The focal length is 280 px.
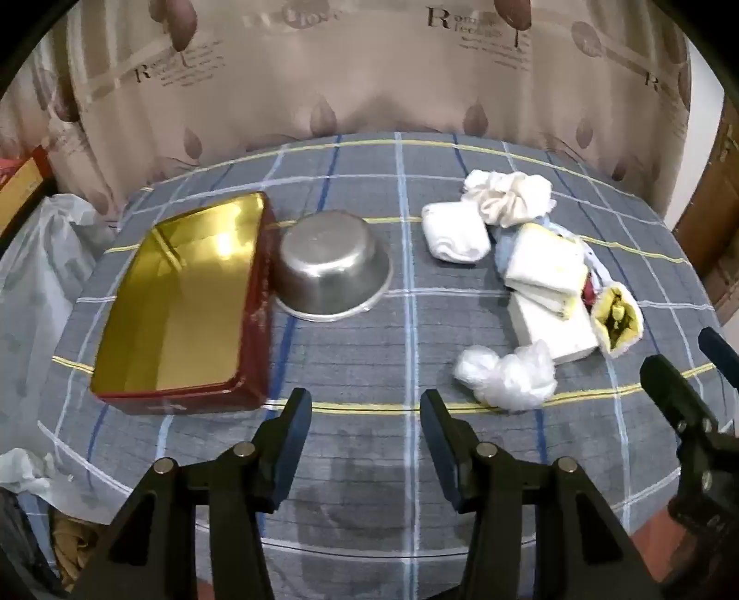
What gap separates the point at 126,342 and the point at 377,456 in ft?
0.92

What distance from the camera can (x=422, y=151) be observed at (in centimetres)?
41.4

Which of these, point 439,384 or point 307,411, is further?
point 439,384

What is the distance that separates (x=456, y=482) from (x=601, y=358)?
9.86 inches

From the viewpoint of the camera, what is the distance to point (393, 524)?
0.15m

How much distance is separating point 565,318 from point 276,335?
252 mm

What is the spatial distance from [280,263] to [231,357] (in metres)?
0.10

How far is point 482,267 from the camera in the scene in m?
0.27

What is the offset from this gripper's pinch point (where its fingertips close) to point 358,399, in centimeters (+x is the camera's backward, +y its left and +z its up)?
(-7.6, 0.4, -2.7)

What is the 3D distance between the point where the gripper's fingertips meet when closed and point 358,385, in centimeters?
8.5

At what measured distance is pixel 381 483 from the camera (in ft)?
0.55

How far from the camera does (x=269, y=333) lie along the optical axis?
0.786 feet

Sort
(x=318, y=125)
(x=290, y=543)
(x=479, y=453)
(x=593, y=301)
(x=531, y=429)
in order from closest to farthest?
(x=479, y=453) < (x=290, y=543) < (x=531, y=429) < (x=593, y=301) < (x=318, y=125)

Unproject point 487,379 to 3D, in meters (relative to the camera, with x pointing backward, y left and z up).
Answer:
(-0.180, -0.085, -0.042)

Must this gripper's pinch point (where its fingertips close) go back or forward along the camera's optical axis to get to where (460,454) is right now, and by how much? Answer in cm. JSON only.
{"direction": "back", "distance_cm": 5.6}

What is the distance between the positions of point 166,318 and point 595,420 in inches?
17.32

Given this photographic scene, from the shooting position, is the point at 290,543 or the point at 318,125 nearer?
the point at 290,543

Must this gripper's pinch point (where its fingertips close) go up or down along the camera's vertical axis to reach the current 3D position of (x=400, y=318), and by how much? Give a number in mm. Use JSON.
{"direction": "up", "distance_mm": 34}

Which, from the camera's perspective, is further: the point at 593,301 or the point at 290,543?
the point at 593,301

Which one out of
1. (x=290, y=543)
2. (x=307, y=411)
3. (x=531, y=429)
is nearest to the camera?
(x=307, y=411)

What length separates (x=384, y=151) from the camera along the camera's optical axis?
41.7 centimetres

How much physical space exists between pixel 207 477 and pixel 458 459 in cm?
7.6

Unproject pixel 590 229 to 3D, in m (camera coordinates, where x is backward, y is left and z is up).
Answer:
(-0.315, -0.345, 0.136)

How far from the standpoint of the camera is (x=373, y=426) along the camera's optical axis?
194 millimetres

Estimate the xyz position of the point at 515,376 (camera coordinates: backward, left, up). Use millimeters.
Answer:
(-172, -103, -40)

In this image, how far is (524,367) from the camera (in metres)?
0.17

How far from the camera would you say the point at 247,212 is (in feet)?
1.01
